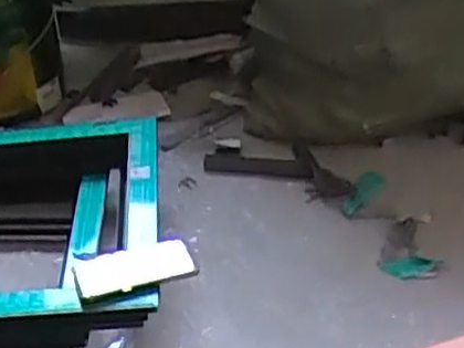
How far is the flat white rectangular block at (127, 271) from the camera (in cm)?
107.2
